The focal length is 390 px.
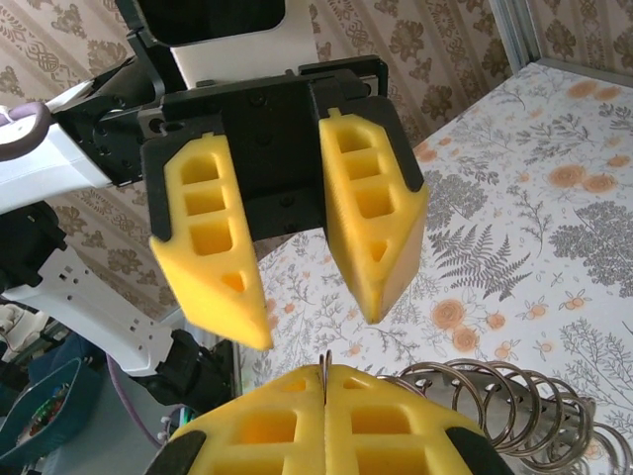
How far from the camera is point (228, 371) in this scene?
626 millimetres

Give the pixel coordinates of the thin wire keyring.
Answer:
(323, 362)

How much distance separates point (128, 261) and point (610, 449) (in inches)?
32.27

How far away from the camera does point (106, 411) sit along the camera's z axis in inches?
30.35

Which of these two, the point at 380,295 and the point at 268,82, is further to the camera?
the point at 268,82

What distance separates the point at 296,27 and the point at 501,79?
30.64 inches

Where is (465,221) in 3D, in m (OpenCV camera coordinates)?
(0.207, -0.023, 0.547)

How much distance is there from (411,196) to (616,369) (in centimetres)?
35.1

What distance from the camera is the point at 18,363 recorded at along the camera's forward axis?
1.239 m

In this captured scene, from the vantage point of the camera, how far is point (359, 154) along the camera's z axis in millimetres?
117

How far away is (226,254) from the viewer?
0.331 ft

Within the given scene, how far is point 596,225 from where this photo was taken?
0.430m

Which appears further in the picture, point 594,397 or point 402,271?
point 594,397

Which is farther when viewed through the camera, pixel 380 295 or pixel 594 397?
pixel 594 397

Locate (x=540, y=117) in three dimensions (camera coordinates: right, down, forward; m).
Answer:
(0.342, -0.185, 0.591)

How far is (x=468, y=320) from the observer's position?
44.8cm

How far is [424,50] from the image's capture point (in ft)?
2.320

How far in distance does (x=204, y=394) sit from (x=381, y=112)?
0.544 m
